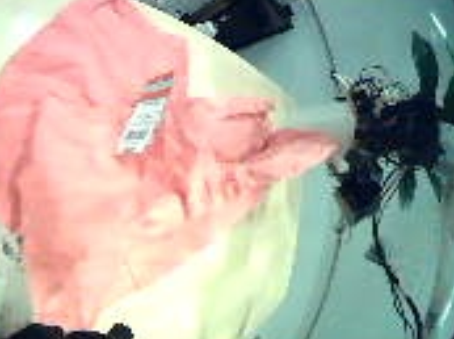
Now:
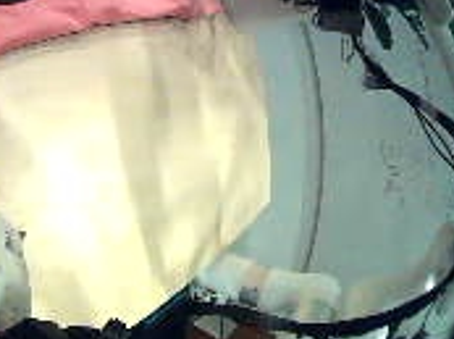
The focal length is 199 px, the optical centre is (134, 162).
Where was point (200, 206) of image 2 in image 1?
[237, 320]
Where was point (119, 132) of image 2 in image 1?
[206, 296]
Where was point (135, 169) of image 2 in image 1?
[208, 313]
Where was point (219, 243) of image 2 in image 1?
[242, 337]
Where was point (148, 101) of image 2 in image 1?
[226, 268]
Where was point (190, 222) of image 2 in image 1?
[228, 331]
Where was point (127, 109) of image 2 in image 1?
[214, 279]
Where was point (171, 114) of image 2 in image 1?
[237, 270]
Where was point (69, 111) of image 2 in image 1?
[184, 294]
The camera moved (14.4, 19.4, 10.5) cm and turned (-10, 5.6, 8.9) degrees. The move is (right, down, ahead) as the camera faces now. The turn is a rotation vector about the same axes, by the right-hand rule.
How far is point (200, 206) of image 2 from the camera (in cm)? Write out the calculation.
Match in image 1: (237, 320)
Lens distortion: too large to triangulate
Depth by eye ≈ 34.4 cm
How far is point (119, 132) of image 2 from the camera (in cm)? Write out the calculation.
Match in image 1: (206, 296)
Lens distortion: too large to triangulate
Depth by eye ≈ 23.7 cm
